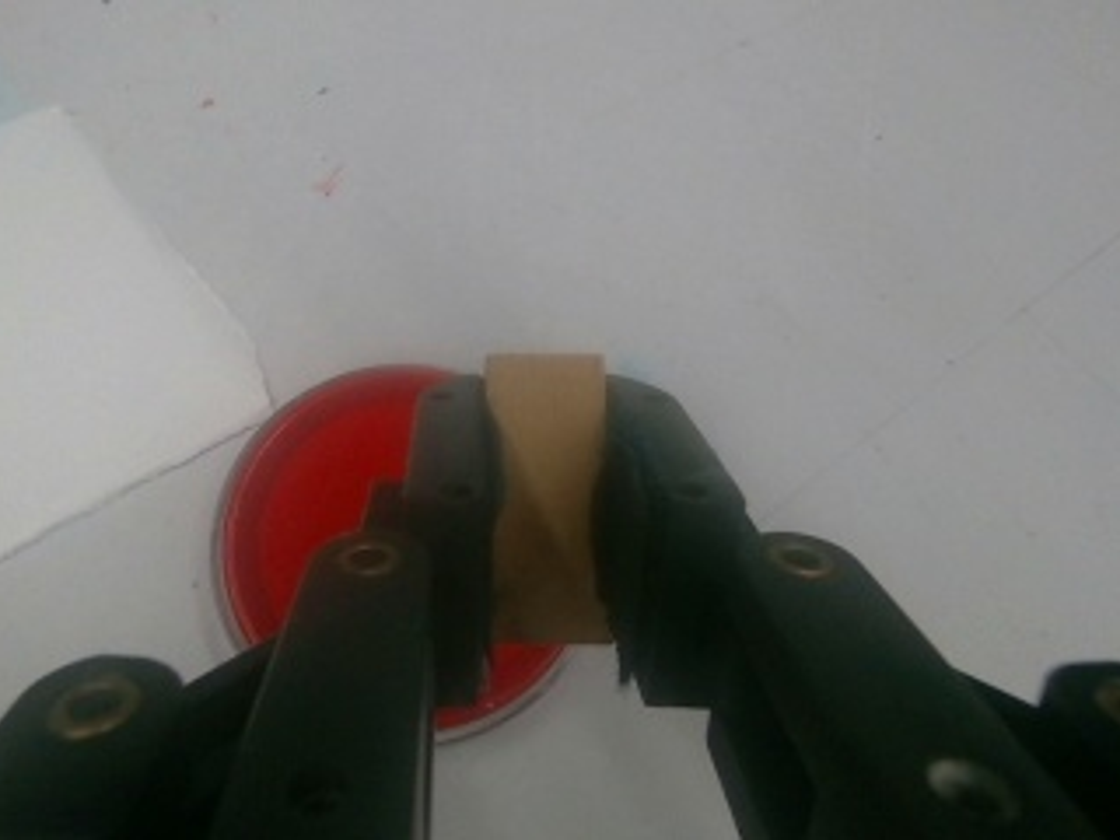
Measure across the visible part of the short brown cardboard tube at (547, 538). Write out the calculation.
True size ~ 3.6 cm
Opposite edges: (545, 354), (549, 641)
Apparent size = sqrt((549 - 545)**2 + (641 - 354)**2) = 287 px
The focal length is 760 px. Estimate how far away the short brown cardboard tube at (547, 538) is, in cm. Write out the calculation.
Distance from the camera = focal length * true size / apparent size = 760 * 3.6 / 287 = 9.5 cm
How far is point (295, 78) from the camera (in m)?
0.221
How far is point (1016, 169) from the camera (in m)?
0.244
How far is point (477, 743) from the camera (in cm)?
15.7
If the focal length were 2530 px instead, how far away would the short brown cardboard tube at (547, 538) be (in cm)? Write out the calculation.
Distance from the camera = focal length * true size / apparent size = 2530 * 3.6 / 287 = 31.7 cm
